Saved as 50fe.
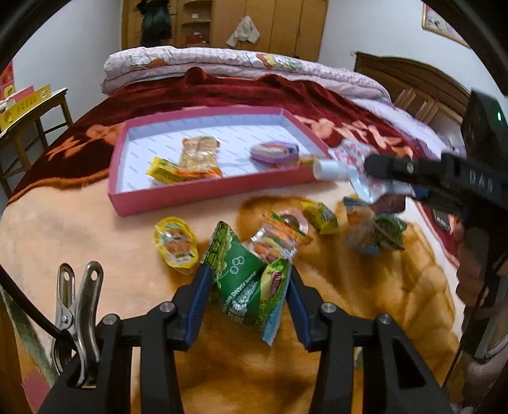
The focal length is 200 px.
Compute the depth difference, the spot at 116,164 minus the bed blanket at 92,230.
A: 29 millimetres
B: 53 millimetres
A
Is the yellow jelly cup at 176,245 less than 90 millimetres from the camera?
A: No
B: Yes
A
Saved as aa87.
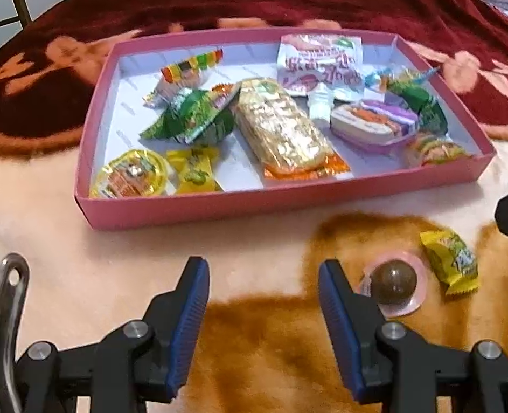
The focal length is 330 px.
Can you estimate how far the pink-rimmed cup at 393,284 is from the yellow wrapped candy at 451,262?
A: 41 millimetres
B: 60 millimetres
A
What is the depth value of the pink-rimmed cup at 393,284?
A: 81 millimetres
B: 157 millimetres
B
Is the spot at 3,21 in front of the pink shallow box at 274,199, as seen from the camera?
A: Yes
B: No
B
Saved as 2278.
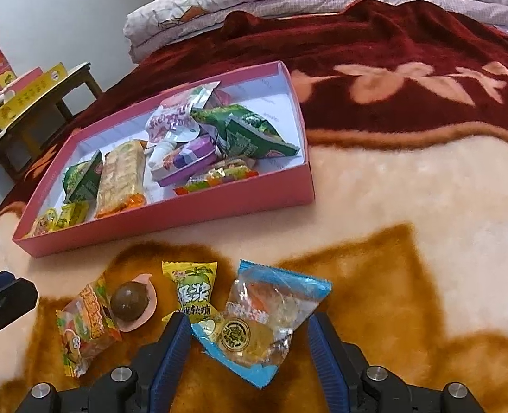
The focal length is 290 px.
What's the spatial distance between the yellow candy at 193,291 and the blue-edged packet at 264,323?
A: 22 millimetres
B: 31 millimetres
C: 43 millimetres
C
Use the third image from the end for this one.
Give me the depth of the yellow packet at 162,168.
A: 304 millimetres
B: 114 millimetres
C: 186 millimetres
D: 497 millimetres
C
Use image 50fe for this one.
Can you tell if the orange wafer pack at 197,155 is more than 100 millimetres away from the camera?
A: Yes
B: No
A
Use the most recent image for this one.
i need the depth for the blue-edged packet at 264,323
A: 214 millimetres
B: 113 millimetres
B
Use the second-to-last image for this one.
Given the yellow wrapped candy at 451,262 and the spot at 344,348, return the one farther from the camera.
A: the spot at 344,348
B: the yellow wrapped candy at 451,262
B
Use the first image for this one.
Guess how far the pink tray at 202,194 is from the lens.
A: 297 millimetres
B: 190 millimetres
B
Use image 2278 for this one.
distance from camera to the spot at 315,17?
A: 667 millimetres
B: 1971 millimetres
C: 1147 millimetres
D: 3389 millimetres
A
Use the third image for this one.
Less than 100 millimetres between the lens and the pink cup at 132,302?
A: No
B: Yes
A
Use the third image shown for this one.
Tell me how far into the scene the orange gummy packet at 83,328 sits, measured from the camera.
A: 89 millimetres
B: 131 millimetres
B
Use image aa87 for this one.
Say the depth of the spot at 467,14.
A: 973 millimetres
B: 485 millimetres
B
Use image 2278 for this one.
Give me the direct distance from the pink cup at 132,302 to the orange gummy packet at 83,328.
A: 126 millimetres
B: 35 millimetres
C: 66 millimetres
B
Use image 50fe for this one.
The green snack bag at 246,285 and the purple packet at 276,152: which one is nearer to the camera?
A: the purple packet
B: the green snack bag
B
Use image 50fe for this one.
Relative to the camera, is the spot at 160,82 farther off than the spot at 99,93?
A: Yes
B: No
B
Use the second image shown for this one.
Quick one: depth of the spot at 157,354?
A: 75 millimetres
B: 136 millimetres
A
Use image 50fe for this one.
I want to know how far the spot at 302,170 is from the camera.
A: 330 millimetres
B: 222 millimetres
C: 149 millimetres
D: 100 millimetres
B
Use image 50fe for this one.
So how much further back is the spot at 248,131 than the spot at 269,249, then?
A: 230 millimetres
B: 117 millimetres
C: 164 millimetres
C
